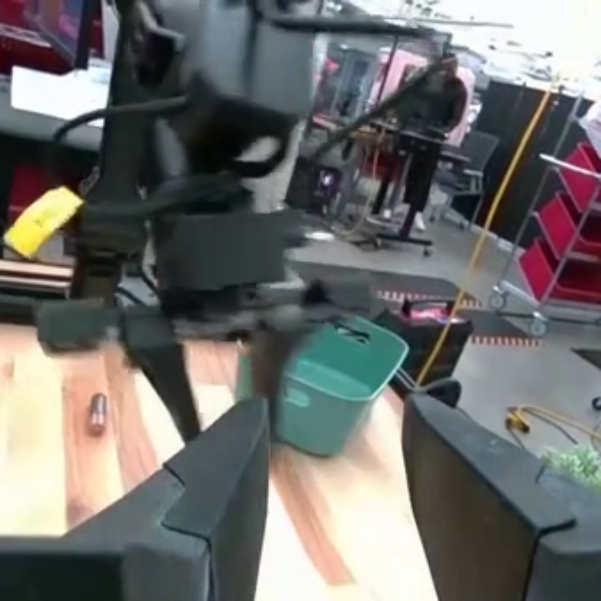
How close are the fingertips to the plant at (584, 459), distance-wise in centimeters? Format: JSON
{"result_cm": 38.8}
